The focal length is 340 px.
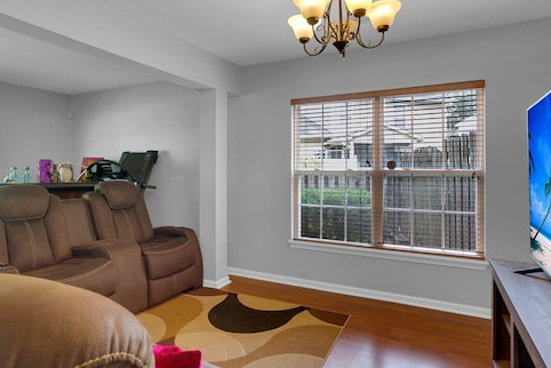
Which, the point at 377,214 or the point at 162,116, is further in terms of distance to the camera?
the point at 162,116

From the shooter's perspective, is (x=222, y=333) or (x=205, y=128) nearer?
(x=222, y=333)

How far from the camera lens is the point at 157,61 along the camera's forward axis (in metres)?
2.93

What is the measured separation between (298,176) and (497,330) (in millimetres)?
2314

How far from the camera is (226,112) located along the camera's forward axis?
403 centimetres

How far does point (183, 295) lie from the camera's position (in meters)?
3.58

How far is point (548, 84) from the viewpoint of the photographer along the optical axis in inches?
109

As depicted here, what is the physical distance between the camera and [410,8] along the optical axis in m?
2.58

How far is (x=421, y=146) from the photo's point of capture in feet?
10.7

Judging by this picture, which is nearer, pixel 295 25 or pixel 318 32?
pixel 295 25

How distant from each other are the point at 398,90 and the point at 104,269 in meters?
3.11

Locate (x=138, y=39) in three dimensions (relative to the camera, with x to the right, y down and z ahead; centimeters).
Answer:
(-114, -121, 274)

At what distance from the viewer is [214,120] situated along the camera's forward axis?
3.77 m

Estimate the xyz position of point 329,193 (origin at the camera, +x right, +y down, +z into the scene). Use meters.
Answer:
(0.60, 0.10, 3.75)

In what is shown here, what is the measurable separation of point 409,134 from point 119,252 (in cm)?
293

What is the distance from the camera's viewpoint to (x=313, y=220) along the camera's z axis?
3.85 m

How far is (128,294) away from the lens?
301 cm

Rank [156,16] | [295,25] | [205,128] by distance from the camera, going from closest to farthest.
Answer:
1. [295,25]
2. [156,16]
3. [205,128]

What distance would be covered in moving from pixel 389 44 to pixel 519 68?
1.12 metres

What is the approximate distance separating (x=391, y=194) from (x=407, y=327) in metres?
1.21

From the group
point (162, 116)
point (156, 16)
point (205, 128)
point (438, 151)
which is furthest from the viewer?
point (162, 116)

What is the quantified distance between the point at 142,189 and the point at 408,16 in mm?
3873

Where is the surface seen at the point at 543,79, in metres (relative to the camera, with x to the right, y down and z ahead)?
(2.21, -0.87, 2.79)
